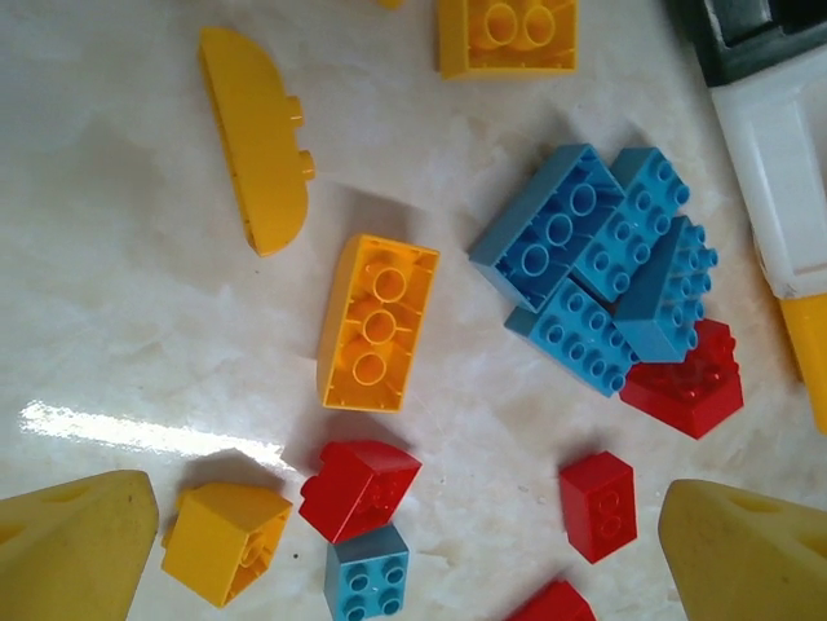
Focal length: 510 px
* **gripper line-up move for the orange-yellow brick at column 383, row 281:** left: 1 cm and up: 0 cm
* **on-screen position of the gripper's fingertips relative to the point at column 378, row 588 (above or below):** above
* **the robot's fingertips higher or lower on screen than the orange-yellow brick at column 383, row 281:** lower
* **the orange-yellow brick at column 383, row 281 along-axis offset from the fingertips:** 10 cm
